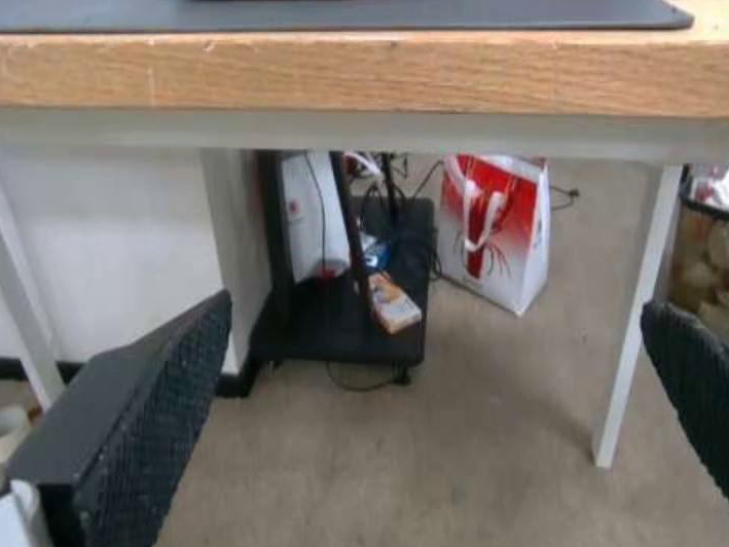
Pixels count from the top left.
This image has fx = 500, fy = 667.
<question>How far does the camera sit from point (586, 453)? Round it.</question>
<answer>100 cm.</answer>
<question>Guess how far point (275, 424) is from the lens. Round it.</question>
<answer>113 cm.</answer>
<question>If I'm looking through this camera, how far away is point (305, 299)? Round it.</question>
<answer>130 cm.</answer>
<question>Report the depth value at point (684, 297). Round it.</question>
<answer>124 cm.</answer>
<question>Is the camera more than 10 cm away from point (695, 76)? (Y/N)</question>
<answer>Y.</answer>
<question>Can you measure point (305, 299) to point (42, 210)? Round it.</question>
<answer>59 cm.</answer>
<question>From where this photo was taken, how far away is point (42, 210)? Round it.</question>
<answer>111 cm.</answer>
